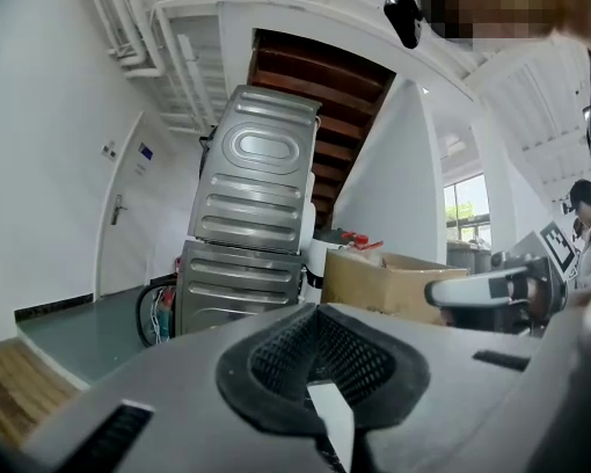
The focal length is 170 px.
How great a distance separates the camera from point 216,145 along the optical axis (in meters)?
0.710

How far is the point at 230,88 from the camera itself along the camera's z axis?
4.538 ft

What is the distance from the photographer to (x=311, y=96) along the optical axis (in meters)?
1.294

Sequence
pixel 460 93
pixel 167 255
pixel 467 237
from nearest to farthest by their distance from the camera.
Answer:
pixel 460 93 < pixel 167 255 < pixel 467 237

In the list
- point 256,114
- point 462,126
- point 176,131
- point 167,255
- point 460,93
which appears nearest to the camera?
point 256,114

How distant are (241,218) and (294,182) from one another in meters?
0.283

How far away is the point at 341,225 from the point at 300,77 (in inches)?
70.33

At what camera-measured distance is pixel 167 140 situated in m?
2.050

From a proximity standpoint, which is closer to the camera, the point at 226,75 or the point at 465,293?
the point at 465,293

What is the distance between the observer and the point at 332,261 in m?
0.942

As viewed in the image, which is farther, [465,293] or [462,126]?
[462,126]

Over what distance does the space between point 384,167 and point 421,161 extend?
47.4 cm

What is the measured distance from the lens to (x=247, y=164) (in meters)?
0.735

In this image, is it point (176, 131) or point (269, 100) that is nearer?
point (269, 100)

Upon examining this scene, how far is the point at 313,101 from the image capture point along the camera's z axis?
809mm

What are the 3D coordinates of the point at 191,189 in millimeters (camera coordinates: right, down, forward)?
(-1997, -859, 3075)

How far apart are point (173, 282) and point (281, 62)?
2.056m

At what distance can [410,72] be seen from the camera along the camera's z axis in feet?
2.874

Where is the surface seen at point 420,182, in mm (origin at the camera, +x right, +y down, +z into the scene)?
(864, -369, 1001)

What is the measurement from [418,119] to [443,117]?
0.720 metres

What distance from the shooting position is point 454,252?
1.005 metres

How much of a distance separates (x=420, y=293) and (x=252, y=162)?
873mm

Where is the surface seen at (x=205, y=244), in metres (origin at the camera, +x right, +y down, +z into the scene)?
(-0.371, 0.035, 0.697)
